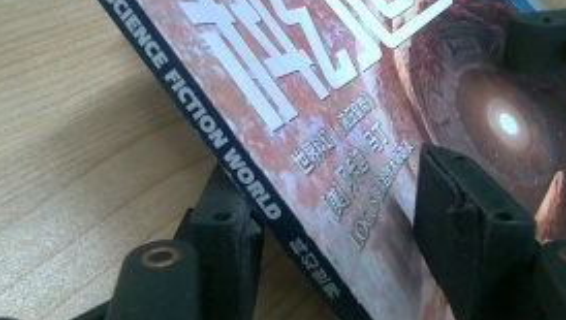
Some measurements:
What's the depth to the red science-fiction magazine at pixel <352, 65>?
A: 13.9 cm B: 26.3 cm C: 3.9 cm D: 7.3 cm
A
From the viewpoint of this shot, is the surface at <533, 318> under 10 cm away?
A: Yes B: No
A
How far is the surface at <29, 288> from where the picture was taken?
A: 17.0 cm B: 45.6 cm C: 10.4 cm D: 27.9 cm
C
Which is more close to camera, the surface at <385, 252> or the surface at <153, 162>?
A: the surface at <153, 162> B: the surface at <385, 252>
B
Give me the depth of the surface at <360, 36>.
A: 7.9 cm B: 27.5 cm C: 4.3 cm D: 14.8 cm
D
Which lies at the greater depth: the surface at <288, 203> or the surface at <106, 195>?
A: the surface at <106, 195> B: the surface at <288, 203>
A
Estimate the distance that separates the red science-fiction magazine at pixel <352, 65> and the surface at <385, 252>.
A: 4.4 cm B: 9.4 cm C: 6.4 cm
C
